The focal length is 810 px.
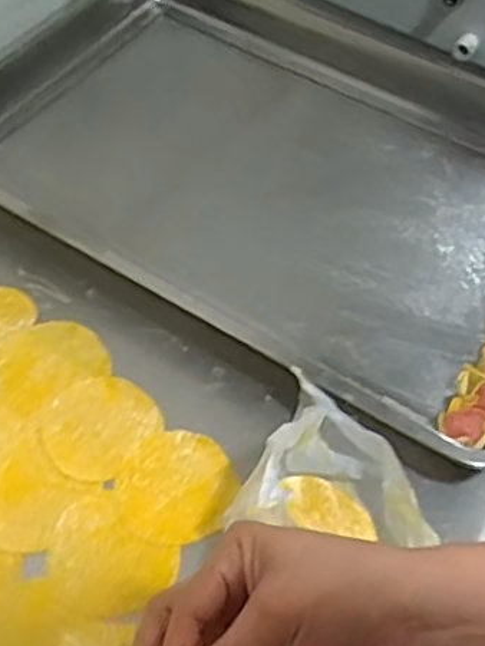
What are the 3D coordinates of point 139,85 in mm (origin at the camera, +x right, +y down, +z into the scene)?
(-108, -250, 839)

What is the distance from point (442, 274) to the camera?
27.59 inches

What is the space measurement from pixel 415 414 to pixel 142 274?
0.236 m

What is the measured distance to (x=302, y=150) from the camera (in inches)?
30.84

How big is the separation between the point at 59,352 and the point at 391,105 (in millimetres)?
427

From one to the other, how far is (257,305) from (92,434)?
16.8cm

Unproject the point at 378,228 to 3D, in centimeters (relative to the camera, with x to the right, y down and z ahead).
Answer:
(12.5, -8.7, 73.3)

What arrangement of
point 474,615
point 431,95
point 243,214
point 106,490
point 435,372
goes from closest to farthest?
point 474,615 → point 106,490 → point 435,372 → point 243,214 → point 431,95

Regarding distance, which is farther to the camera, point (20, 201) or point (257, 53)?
point (257, 53)

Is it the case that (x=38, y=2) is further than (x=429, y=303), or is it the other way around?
(x=38, y=2)

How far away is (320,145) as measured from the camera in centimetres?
79.2

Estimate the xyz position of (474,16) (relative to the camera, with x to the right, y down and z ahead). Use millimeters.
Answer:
(266, -352, 900)

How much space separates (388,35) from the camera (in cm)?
100.6

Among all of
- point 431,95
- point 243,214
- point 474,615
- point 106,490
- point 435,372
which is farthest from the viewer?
point 431,95

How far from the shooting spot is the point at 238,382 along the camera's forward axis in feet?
2.076

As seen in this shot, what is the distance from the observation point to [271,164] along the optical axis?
770 millimetres

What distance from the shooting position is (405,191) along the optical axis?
759 mm

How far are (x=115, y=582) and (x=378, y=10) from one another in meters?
0.753

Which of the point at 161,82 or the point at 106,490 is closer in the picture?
the point at 106,490

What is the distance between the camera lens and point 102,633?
0.373m

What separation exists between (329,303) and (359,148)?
199 mm

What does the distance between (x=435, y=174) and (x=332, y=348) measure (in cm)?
23.3

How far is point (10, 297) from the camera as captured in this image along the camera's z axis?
2.206 ft
